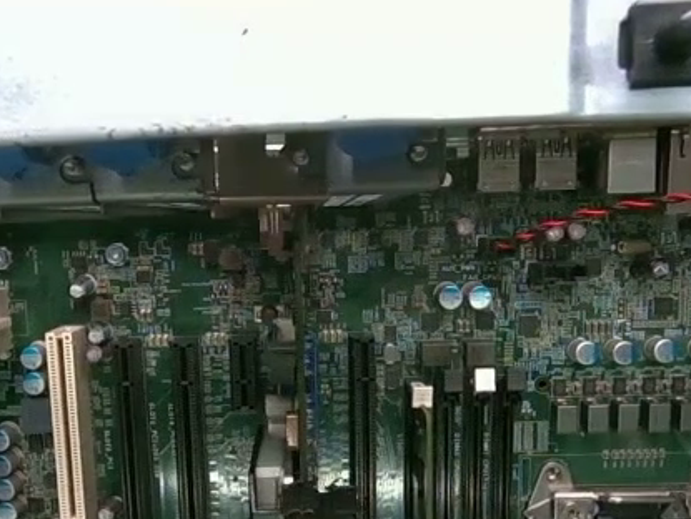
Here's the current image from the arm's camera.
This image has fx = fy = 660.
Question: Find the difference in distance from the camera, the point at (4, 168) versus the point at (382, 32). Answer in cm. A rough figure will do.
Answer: 3 centimeters

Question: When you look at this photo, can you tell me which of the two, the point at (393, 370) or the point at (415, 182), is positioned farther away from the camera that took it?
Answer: the point at (393, 370)

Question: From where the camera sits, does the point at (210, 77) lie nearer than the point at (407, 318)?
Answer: yes

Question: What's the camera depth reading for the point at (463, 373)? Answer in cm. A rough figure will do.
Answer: 22 centimeters

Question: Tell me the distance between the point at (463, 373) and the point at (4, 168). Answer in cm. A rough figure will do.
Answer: 16 centimeters

